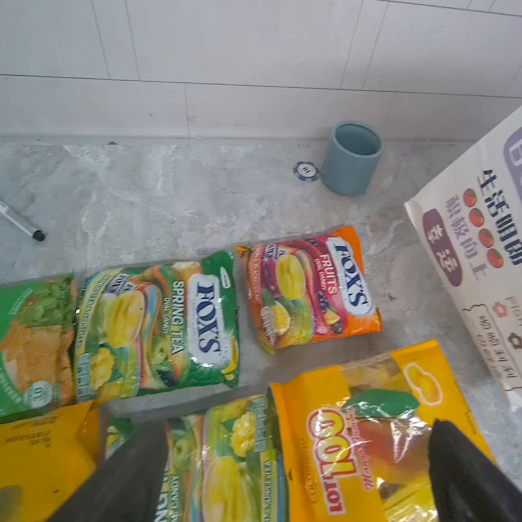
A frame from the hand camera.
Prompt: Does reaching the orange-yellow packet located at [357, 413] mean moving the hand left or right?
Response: Going by the photo, right.

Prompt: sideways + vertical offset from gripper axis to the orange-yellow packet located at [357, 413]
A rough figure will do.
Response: You'd move 5 centimeters right and 16 centimeters down.

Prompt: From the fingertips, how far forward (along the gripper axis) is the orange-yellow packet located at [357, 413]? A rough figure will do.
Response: Around 13 centimeters to go.

